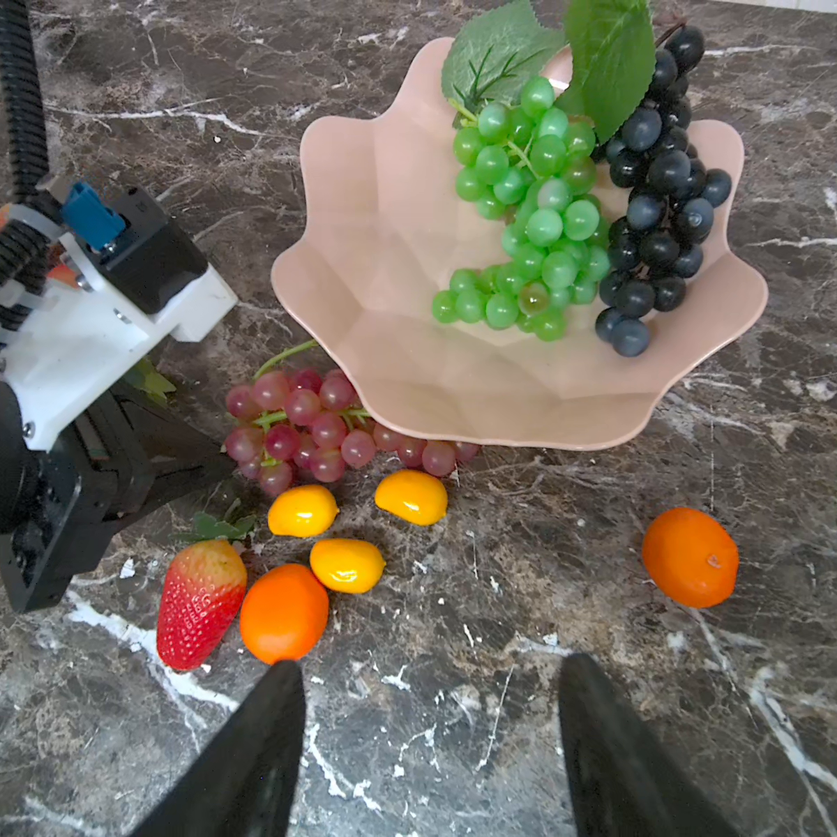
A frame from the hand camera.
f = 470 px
To tow the long strawberry seen at (207,573) further from the centre of the photo, which side of it should the rope be tied to, right or left?
A: left B: right
A
Reading the picture like a line of English text, which of the tangerine seen at (691,553) or the long strawberry seen at (207,573) would you reach first?
A: the long strawberry B: the tangerine
A
Printing this photo line by line beginning at the top, would the long strawberry seen at (207,573) start printing earlier than the green leaf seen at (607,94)?
A: no B: yes
A
To drag the green leaf toward the middle of the image, which side of it do you hold, right or left?
A: right B: left
B
With y pointing up, when moving the mouse from the long strawberry seen at (207,573) to the green leaf, is the vertical offset positive or negative?
A: positive B: negative
A
Quick one, camera's view: which side of the green leaf is closer to the gripper, left or right?
A: right B: left
B
